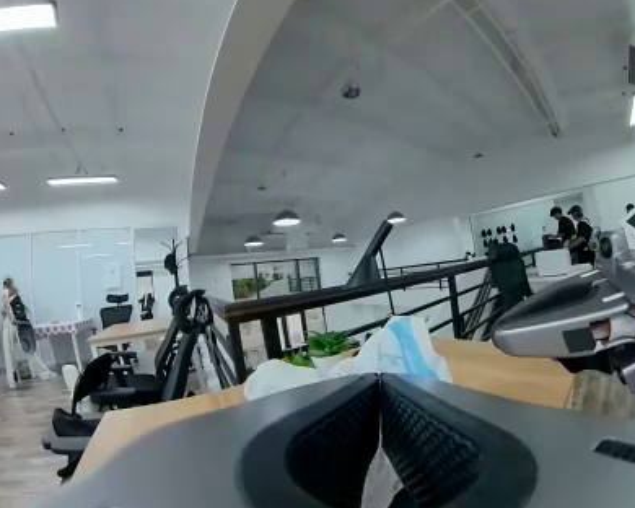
Between point (393, 26) and point (158, 207), the one that lies farther from the camera is point (158, 207).
In camera coordinates, point (166, 144) has a depth of 3.8m.
Point (337, 124) lies at roughly 3.9m from the camera.
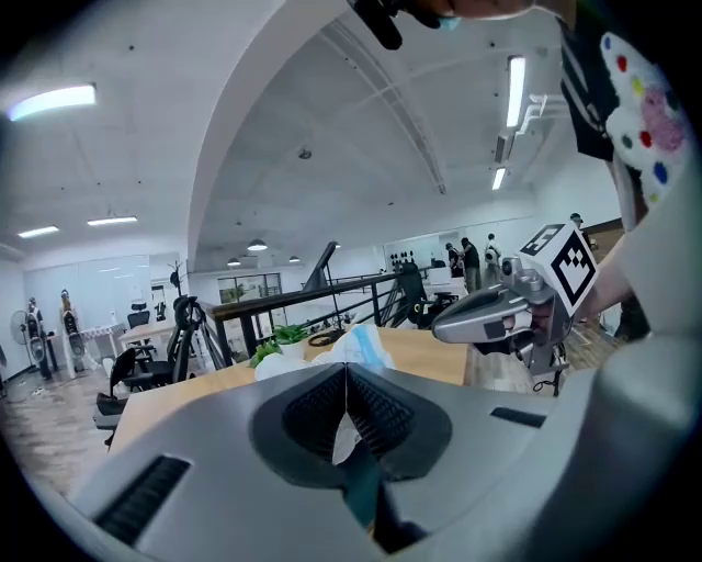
Between point (459, 206) and point (238, 155), the one that lies farther from the camera is point (459, 206).
In camera coordinates, point (371, 244) has a depth of 5.9m.
Point (317, 165) lies at roughly 3.2m from the camera.
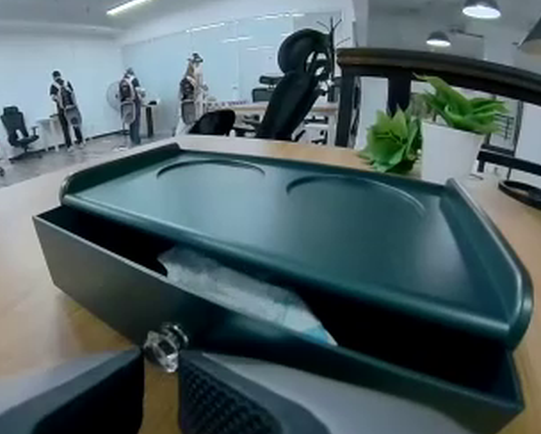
Between point (2, 89) and point (232, 196), the one that lies farther from the camera is point (2, 89).
In camera coordinates, point (22, 79) has a depth of 3.3m.
Point (266, 73) lies at roughly 4.6m from the camera.
